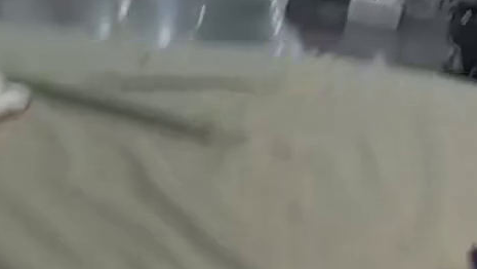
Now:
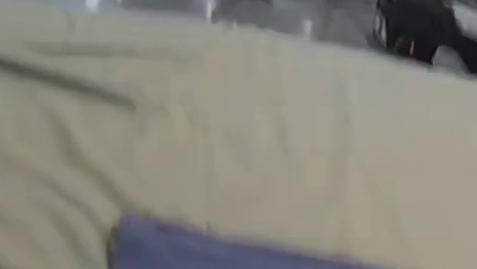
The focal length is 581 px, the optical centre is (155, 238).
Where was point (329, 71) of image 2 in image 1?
[408, 96]
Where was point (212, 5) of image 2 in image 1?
[284, 39]
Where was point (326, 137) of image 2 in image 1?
[414, 164]
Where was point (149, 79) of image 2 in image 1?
[225, 111]
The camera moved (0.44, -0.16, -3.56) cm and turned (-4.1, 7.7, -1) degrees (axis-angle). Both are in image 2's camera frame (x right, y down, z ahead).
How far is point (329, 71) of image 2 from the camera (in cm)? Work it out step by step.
Match in image 1: (408, 96)
Lens distortion: too large to triangulate
Depth by eye ≈ 90.9 cm
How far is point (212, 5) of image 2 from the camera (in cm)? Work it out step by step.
Match in image 1: (284, 39)
Lens distortion: too large to triangulate
Depth by eye ≈ 274.8 cm
